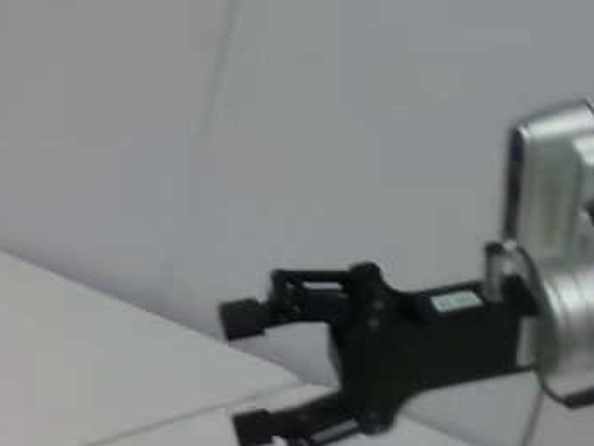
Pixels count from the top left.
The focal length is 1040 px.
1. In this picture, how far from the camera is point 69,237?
39.7 inches.
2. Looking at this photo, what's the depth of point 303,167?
36.0 inches.
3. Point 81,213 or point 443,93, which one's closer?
Point 443,93.
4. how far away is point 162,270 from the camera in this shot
38.3 inches.
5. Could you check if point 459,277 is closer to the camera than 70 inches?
Yes.
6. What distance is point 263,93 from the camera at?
36.4 inches.
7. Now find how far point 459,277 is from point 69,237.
15.1 inches.
